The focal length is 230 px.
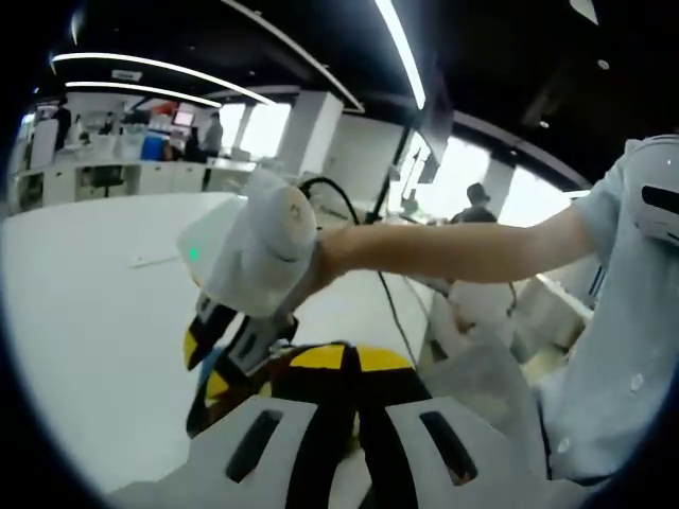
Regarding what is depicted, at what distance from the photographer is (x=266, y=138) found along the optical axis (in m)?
5.641

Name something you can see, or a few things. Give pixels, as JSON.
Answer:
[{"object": "light short sleeve", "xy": [626, 212]}]

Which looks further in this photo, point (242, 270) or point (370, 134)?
point (370, 134)

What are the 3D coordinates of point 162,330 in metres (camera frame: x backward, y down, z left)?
(-0.246, 0.127, 0.291)

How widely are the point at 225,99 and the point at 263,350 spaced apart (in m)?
8.626

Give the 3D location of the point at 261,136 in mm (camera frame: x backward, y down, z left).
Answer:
(-5697, -3339, 2566)

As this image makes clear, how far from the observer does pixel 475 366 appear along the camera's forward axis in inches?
10.82

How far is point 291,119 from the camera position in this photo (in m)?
3.995

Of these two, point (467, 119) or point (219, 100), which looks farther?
point (219, 100)

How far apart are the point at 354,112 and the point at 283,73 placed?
1963 mm

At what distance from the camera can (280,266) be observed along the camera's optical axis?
0.350ft

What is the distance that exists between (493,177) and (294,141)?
13.448 feet

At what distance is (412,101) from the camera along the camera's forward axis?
3302 mm

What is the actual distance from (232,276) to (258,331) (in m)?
0.069

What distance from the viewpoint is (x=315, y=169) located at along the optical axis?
4.428 m

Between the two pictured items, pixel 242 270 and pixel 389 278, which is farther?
pixel 389 278

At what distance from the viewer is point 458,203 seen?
4100 millimetres

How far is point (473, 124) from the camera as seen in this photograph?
2997mm
